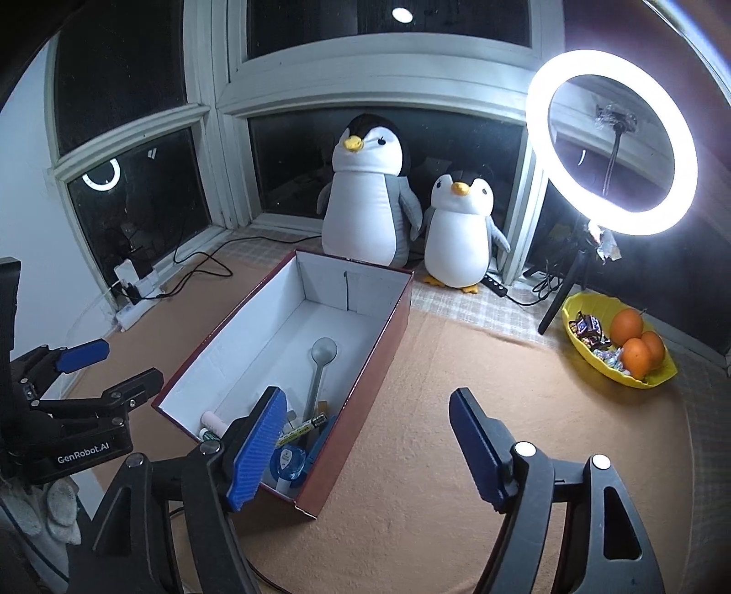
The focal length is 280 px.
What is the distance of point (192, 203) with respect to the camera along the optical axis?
61.2 centimetres

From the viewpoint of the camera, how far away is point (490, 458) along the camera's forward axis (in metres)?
0.073

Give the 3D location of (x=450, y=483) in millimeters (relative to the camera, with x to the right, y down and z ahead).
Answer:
(93, 185, 265)

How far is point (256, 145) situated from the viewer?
602 mm

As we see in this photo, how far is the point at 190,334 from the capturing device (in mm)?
430

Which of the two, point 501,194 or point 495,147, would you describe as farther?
point 501,194

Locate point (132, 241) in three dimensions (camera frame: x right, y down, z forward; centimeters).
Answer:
(-55.4, -18.0, 47.8)

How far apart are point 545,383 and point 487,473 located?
36.2 cm

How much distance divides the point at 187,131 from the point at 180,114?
3.15 inches

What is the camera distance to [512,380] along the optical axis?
35.9cm

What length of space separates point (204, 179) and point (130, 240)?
0.855 ft

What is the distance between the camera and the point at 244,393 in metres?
0.349

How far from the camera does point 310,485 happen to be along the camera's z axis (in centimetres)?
19.1

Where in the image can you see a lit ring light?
(612, 141)

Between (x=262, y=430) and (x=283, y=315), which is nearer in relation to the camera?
(x=262, y=430)

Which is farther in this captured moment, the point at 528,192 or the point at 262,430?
the point at 528,192

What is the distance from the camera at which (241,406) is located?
1.095 feet

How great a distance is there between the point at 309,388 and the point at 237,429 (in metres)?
0.281
